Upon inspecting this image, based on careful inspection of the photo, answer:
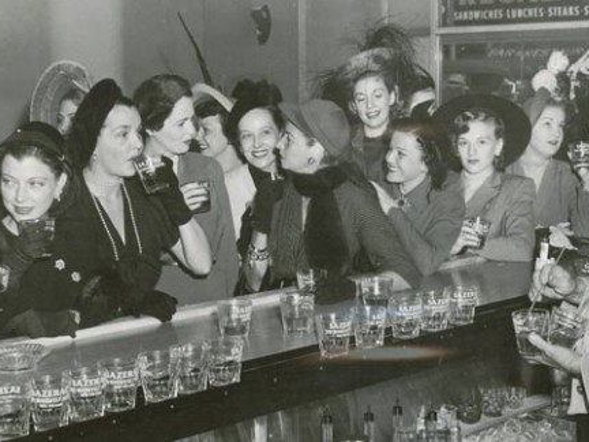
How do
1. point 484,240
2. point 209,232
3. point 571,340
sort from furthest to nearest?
point 484,240
point 209,232
point 571,340

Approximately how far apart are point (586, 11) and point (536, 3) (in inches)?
8.8

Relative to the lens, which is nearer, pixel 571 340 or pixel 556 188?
pixel 571 340

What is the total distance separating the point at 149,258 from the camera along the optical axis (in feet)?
11.8

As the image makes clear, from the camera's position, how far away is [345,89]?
4.36 meters

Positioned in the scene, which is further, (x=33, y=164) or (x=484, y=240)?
(x=484, y=240)

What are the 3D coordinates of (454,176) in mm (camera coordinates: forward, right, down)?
(4620, 731, -202)

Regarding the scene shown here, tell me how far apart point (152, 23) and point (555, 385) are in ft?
7.10

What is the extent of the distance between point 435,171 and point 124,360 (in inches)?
87.6

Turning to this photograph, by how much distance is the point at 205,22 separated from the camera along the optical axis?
12.9 ft

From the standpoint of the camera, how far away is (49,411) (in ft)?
8.23

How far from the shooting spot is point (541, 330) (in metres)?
3.29

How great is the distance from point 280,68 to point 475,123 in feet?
3.26

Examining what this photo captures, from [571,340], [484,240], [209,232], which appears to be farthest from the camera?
[484,240]

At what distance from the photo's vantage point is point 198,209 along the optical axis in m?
3.77

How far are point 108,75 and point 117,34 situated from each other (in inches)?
7.1

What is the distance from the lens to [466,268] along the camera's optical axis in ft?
14.9

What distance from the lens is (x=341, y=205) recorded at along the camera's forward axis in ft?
13.7

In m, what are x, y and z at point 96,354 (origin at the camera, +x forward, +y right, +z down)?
(3.03, -0.59, 0.40)

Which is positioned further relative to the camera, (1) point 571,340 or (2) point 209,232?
(2) point 209,232

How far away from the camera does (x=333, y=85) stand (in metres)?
4.33

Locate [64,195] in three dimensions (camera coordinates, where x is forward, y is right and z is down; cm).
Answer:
(332, -75, -8)

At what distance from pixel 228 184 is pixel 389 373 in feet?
3.34
